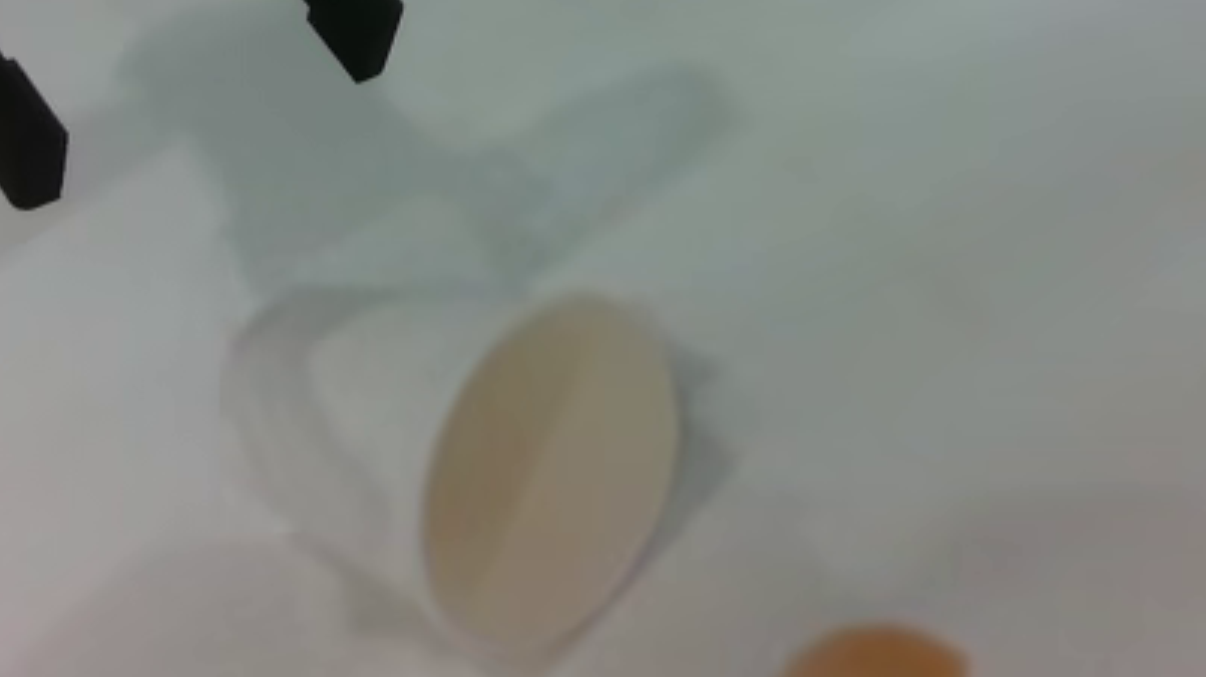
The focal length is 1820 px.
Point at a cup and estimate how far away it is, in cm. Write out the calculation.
Location: (473, 446)
Edge pixels: (255, 483), (670, 474)
Size in the image = √((670 - 255)² + (483 - 474)²) = 415 px
True size ≈ 10.5 cm
Distance = focal length × true size / size in the image = 1820 × 10.5 / 415 = 46.0 cm
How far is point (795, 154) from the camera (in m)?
0.521
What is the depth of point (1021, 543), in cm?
38.3
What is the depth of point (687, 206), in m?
0.510
